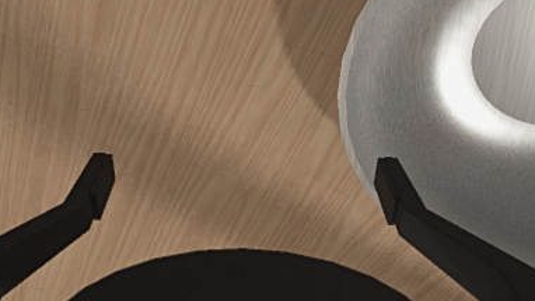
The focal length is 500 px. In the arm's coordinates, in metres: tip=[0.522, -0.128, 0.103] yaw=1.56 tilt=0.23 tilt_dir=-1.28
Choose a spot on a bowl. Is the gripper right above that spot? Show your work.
Bowl: pixel (490, 66)
Going straight down, the gripper lands at: (294, 26)
Error right in the picture: about 0.088 m
Error up in the picture: about -0.008 m
Picture right, in the arm's axes = (cos(yaw), sin(yaw)) = (cos(1.56), sin(1.56)) = (0.011, 1.000)
Picture up, in the arm's axes = (-sin(yaw), cos(yaw)) = (-1.000, 0.011)
Move = error right * picture right + error up * picture up = 0.088 * (0.011, 1.000) + (-0.008) * (-1.000, 0.011) = (0.009, 0.088) m
Goal = tip + move = (0.522, -0.128) + (0.009, 0.088) = (0.531, -0.040) m
Distance to move = sqrt(0.009^2 + 0.088^2) = 0.088 m
Lined up (within 0.02 m)? 0.088 >= 0.02, so no
